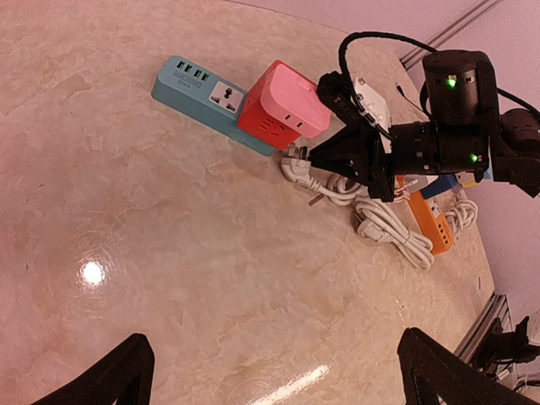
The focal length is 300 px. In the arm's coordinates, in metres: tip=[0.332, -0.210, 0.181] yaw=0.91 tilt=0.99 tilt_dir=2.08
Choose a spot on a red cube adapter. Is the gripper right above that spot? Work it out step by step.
Red cube adapter: at (283, 110)
Going straight down, the gripper lands at: (172, 334)
Error right in the picture ≈ 0.051 m
Error up in the picture ≈ 0.175 m
Picture right, in the arm's axes = (cos(yaw), sin(yaw)) = (cos(0.91), sin(0.91)) = (0.614, 0.790)
Picture up, in the arm's axes = (-sin(yaw), cos(yaw)) = (-0.790, 0.614)
Move = error right · picture right + error up · picture up = 0.051 · (0.614, 0.790) + 0.175 · (-0.790, 0.614) = (-0.107, 0.148) m
Goal = tip + move = (0.332, -0.210) + (-0.107, 0.148) = (0.225, -0.062) m
Distance to move = √((-0.107)² + 0.148²) = 0.183 m
Lined up (within 0.02 m)? 0.183 ≥ 0.02, so no
